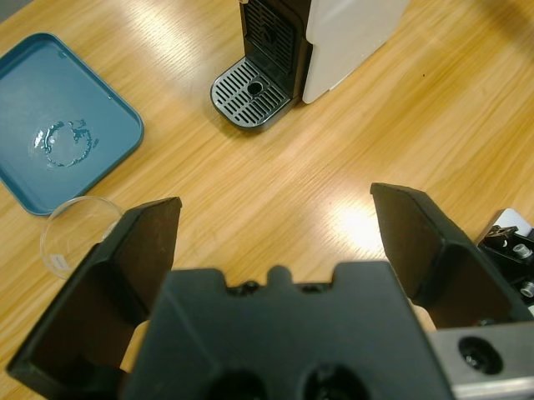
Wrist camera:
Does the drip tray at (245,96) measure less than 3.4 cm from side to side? no
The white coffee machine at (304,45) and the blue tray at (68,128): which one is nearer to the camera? the white coffee machine
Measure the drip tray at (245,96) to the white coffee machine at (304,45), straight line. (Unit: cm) approx. 9.6 cm
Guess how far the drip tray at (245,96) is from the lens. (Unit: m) approx. 0.303 m
